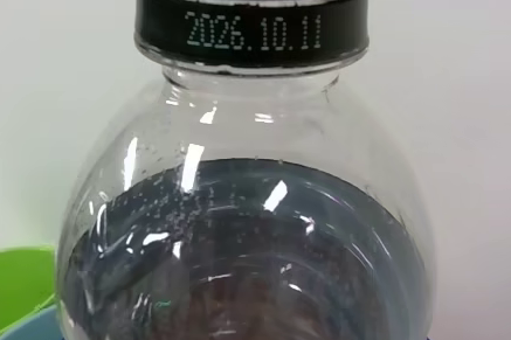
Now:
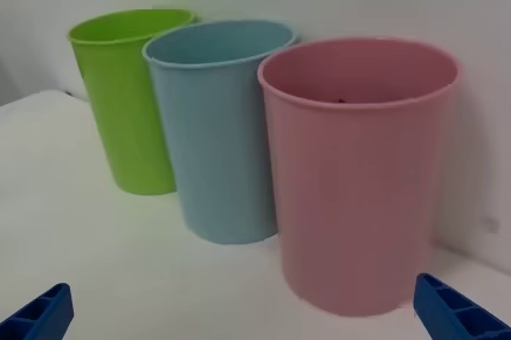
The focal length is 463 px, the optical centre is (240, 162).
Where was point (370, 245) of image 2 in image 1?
out of view
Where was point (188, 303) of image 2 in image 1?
out of view
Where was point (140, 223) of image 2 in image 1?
out of view
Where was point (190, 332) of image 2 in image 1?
out of view
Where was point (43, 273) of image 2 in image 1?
out of view
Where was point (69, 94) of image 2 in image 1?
out of view
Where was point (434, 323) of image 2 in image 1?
on the gripper
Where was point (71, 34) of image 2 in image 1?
out of view
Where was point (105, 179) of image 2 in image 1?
out of view
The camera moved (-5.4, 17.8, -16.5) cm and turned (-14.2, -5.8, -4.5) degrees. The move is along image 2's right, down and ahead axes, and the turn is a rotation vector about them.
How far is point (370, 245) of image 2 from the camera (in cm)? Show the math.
Match in image 1: out of view, so can't triangulate
Estimated depth: about 38.8 cm
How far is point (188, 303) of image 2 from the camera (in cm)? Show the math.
Match in image 1: out of view, so can't triangulate
Estimated depth: about 46.5 cm
